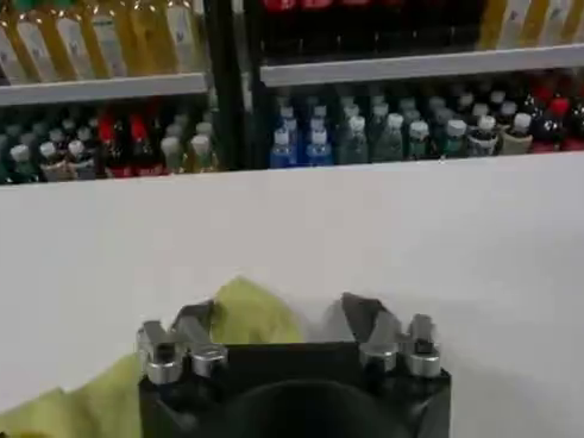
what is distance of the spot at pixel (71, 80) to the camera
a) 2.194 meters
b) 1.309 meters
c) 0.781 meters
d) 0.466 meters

c) 0.781 meters

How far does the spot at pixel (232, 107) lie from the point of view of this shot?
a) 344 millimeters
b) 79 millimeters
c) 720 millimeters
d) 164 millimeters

c) 720 millimeters

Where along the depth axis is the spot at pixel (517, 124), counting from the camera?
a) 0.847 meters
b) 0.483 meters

a) 0.847 meters

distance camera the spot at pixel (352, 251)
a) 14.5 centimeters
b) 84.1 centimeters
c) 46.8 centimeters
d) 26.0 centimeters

d) 26.0 centimeters

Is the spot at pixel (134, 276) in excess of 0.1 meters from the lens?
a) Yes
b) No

a) Yes

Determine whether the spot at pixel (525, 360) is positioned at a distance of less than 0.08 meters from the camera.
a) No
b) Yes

a) No

